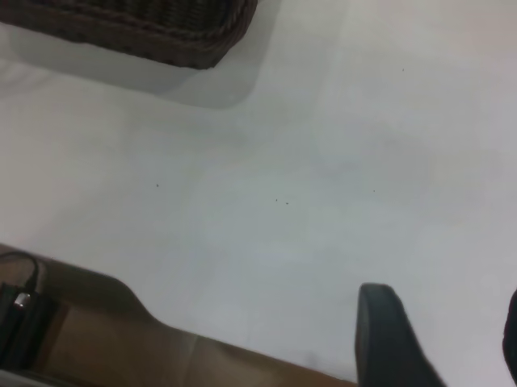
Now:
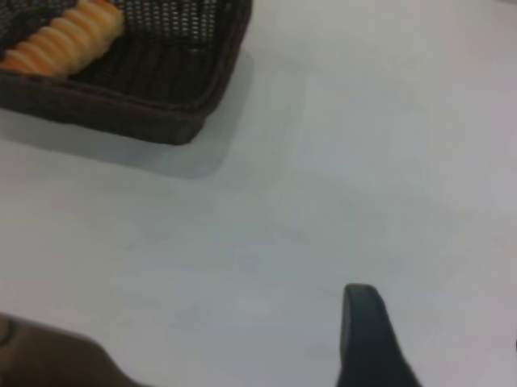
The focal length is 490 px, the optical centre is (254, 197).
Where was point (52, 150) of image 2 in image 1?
[66, 74]
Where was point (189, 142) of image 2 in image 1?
[213, 67]
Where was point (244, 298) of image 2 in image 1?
[271, 243]
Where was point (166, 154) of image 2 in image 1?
[189, 80]
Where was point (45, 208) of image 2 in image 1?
[64, 141]
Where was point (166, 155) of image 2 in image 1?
[188, 81]
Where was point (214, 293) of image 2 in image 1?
[240, 237]
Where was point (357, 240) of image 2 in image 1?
[394, 182]
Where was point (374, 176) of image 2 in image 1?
[419, 107]
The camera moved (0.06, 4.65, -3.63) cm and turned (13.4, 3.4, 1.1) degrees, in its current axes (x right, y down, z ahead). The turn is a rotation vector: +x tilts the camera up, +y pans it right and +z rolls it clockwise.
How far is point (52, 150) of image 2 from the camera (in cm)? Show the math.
Match in image 1: (66, 74)
Lens distortion: small
Without the rotation = (66, 74) rotated by (-13.4, -3.4, -1.1) degrees = (37, 193)
Parallax in y = 193 - 150 = 43 px
Pixels from centre = 193 - 197 = -4 px
Depth = (focal length * move down - pixels from centre * move ahead) / parallax = (490 * 4.65 - (-4) * (-3.63)) / 43 = (2278.5 - 14.52) / 43 = 2263.98 / 43 = 52.7 cm
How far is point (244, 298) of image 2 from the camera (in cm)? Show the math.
Match in image 1: (271, 243)
Lens distortion: small
Without the rotation = (271, 243) rotated by (-13.4, -3.4, -1.1) degrees = (244, 363)
Parallax in y = 363 - 298 = 65 px
Pixels from centre = 363 - 197 = 166 px
Depth = (focal length * move down - pixels from centre * move ahead) / parallax = (490 * 4.65 - 166 * (-3.63)) / 65 = (2278.5 - (-602.58)) / 65 = 2881.08 / 65 = 44.3 cm
